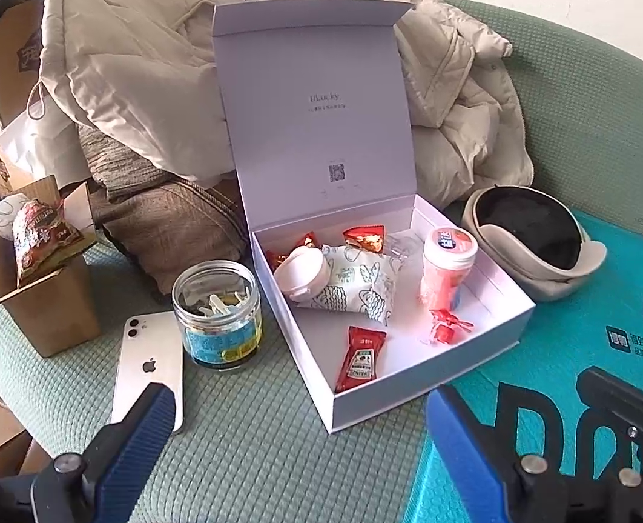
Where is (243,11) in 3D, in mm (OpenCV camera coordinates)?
(-73, -246, 300)

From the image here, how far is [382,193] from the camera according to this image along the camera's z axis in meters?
0.454

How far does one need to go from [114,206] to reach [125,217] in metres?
0.027

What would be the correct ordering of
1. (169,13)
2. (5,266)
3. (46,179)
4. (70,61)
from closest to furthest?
(70,61)
(5,266)
(169,13)
(46,179)

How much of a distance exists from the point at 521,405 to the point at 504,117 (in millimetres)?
490

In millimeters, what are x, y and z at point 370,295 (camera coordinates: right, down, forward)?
(48, 33, 359)

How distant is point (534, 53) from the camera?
1.608ft

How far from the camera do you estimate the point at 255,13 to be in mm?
310

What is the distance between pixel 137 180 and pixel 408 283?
0.345 meters

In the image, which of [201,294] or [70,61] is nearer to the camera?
[70,61]

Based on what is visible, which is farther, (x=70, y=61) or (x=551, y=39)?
(x=551, y=39)

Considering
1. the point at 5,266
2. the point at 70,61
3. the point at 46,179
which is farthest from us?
the point at 46,179

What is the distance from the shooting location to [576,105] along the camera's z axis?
506 mm

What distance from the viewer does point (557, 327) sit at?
374mm

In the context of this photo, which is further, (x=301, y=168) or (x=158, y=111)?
(x=301, y=168)

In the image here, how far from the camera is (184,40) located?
342 mm

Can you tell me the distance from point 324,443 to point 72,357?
0.289m

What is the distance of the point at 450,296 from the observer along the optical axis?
14.53 inches

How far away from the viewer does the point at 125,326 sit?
0.366 m

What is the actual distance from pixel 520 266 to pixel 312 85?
1.008 feet

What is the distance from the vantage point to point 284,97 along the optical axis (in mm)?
376

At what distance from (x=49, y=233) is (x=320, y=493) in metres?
0.323

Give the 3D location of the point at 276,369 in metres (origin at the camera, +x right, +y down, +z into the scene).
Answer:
(-0.042, 0.103, 0.343)
